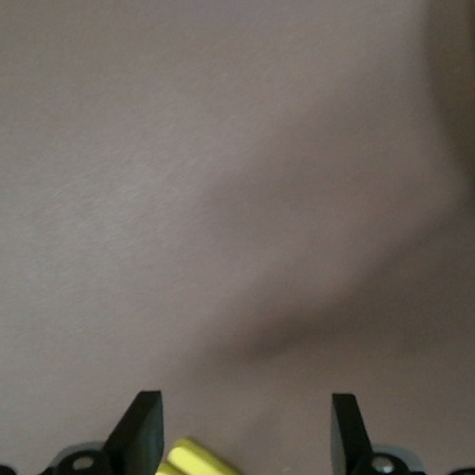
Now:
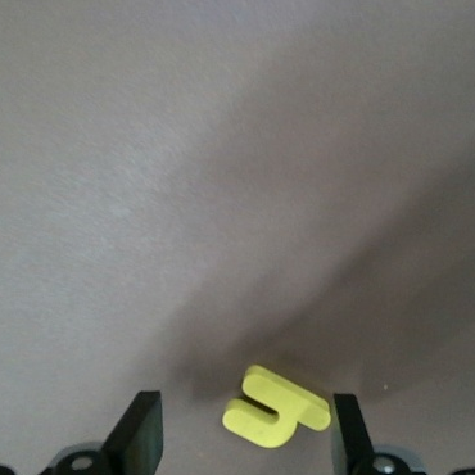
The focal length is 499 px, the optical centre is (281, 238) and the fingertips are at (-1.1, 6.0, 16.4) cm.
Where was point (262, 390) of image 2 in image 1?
[184, 460]
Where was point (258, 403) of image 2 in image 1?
[180, 470]
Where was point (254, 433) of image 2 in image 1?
out of view
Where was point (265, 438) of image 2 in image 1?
out of view
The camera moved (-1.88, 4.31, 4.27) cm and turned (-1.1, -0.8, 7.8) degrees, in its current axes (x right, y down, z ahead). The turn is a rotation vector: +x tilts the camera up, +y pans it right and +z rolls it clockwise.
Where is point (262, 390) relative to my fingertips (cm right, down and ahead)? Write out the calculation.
Same point in image 1: (184, 460)
Lens distortion: small
Corrected for the turn = (184, 460) rotated by (1.1, 0.8, -7.8) degrees = (222, 459)
Disparity in y = 459 - 390 = 69 px
Pixels from centre = 459 - 238 = 221 px
Depth = (focal length * move down - pixels from centre * move ahead) / disparity = (499 * 4.31 - 221 * 4.27) / 69 = (2150.69 - 943.67) / 69 = 1207.02 / 69 = 17.5 cm
Right of the camera = (x - centre x) * depth / focal length = (262 - 281) * 17.5 / 499 = -0.7 cm
Down from the camera = (y - centre y) * depth / focal length = (390 - 238) * 17.5 / 499 = 5.3 cm
From the fingertips = (right, down, depth) - fingertips = (-0.7, 5.3, 17.5) - (-1.1, 6.0, 16.4) = (0.4, -0.7, 1.1) cm
Between the fingers? maybe
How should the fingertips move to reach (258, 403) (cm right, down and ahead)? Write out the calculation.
Same point in image 1: (180, 470)
Lens distortion: small
Corrected for the turn = (180, 470) rotated by (1.1, 0.8, -7.8) degrees = (219, 469)
Disparity in y = 469 - 403 = 66 px
Pixels from centre = 469 - 238 = 231 px
Depth = (focal length * move down - pixels from centre * move ahead) / disparity = (499 * 4.31 - 231 * 4.27) / 66 = (2150.69 - 986.37) / 66 = 1164.32 / 66 = 17.6 cm
Right of the camera = (x - centre x) * depth / focal length = (258 - 281) * 17.6 / 499 = -0.8 cm
Down from the camera = (y - centre y) * depth / focal length = (403 - 238) * 17.6 / 499 = 5.8 cm
From the fingertips = (right, down, depth) - fingertips = (-0.8, 5.8, 17.6) - (-1.1, 6.0, 16.4) = (0.3, -0.2, 1.2) cm
Between the fingers? maybe
